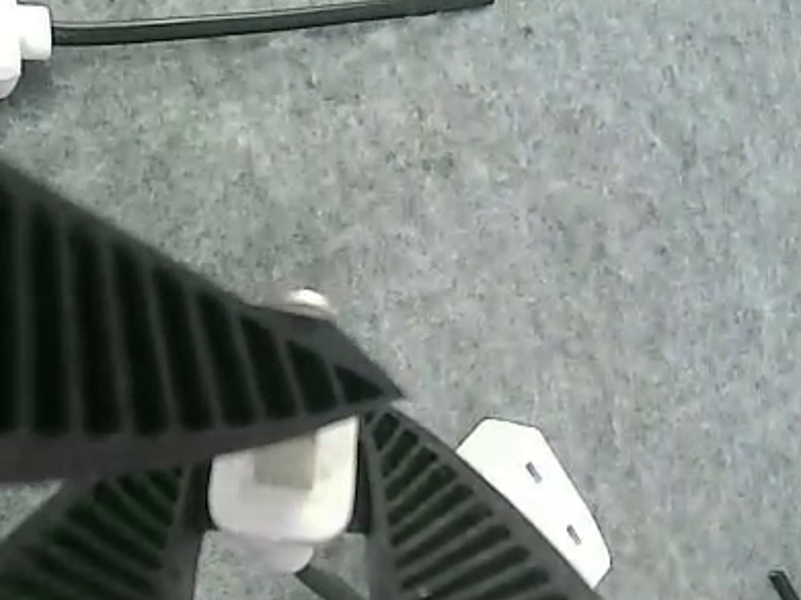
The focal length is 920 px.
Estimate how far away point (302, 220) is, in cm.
23.9
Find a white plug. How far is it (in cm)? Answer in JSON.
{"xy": [280, 504], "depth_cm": 10.4}
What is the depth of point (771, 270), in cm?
31.3
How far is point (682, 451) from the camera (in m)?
0.284
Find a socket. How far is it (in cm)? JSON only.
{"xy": [539, 492], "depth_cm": 23.2}
